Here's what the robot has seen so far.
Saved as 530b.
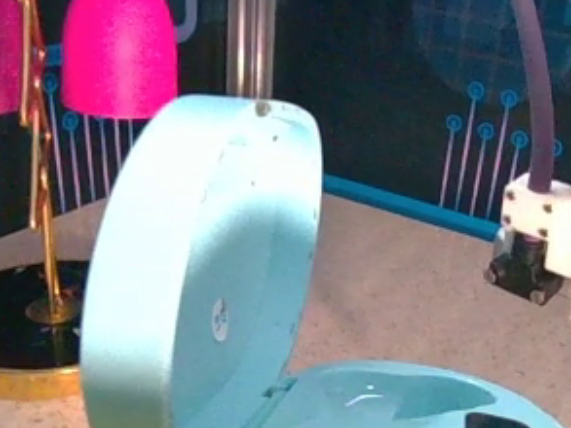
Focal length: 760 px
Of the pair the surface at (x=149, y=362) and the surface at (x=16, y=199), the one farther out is the surface at (x=16, y=199).
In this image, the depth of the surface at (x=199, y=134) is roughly seven centimetres.
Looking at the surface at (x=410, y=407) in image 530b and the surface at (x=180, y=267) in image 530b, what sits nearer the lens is the surface at (x=180, y=267) in image 530b.
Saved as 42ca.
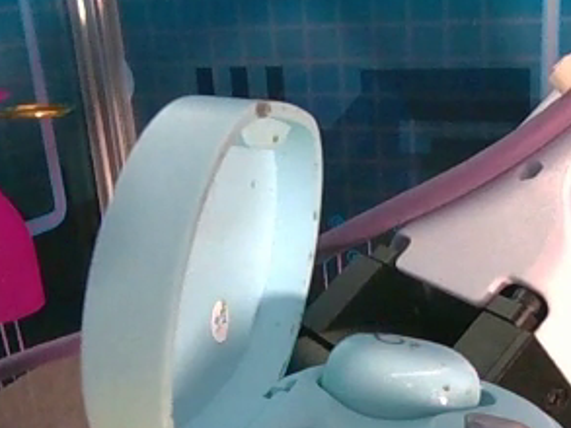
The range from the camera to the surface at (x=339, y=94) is eighty centimetres.
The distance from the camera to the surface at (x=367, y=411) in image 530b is nine centimetres.
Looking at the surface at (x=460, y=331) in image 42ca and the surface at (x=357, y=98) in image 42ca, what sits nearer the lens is the surface at (x=460, y=331) in image 42ca.
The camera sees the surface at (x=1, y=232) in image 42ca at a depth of sixty centimetres.
